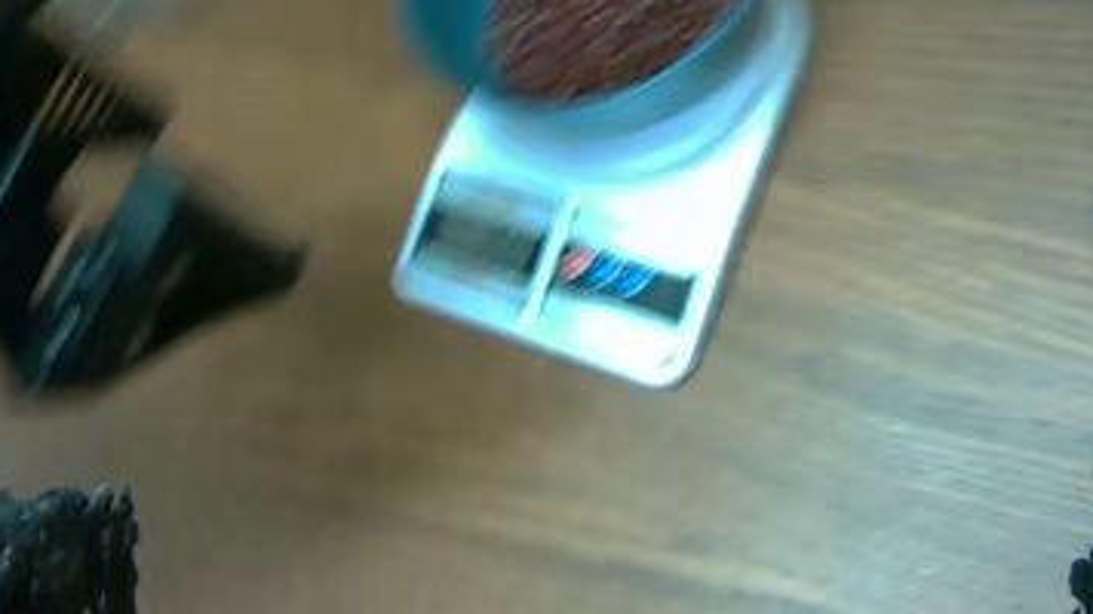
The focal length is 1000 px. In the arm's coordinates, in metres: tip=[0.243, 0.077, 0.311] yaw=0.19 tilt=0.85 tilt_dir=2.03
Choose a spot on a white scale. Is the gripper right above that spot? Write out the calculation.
White scale: at (572, 244)
Spot straight below the gripper: (868, 573)
Gap right in the picture ≈ -0.118 m
Gap up in the picture ≈ 0.140 m
Picture right, in the arm's axes = (cos(yaw), sin(yaw)) = (cos(0.19), sin(0.19)) = (0.982, 0.189)
Picture up, in the arm's axes = (-sin(yaw), cos(yaw)) = (-0.189, 0.982)
Move = gap right × picture right + gap up × picture up = -0.118 × (0.982, 0.189) + 0.140 × (-0.189, 0.982) = (-0.142, 0.115) m
New position = tip + move = (0.243, 0.077) + (-0.142, 0.115) = (0.101, 0.192) m
Distance to move = √((-0.142)² + 0.115²) = 0.183 m
Lined up (within 0.02 m)? 0.183 ≥ 0.02, so no
